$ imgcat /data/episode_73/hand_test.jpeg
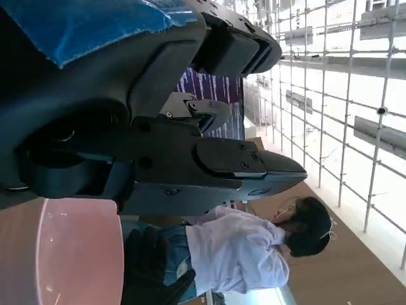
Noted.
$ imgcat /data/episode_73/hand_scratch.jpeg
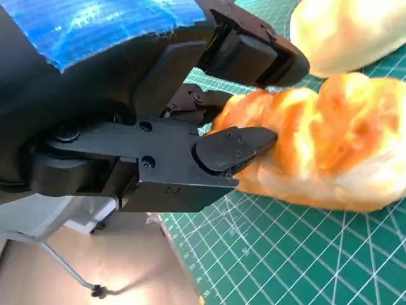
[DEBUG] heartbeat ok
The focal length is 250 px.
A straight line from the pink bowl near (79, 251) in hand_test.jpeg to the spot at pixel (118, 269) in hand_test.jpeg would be 62 mm long.
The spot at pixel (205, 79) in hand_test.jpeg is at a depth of 1248 mm.
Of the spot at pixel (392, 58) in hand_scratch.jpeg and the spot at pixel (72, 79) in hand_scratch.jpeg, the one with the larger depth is the spot at pixel (392, 58) in hand_scratch.jpeg.
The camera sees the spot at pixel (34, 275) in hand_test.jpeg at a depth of 185 mm.
